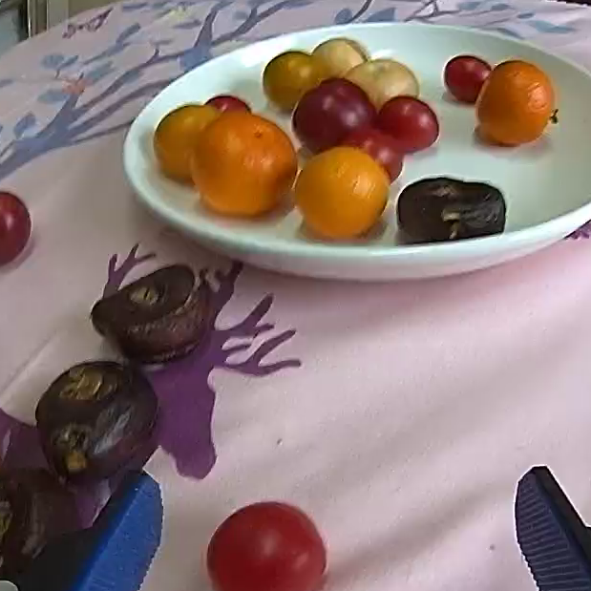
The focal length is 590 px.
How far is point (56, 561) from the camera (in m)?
0.082
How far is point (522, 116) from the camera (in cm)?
26.9
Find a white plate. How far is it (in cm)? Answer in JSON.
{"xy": [562, 179], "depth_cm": 25.9}
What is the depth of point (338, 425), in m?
0.188
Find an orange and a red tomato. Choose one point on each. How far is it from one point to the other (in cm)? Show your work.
Orange: at (243, 162), depth ≈ 23.6 cm
Red tomato: at (265, 559), depth ≈ 13.8 cm
Offset in the image plane ≈ 12.8 cm
Depth offset = 23.6 - 13.8 = 9.8 cm
Distance = √(offset in the image plane² + depth offset²) = √(12.8² + 9.8²) = 16.1 cm
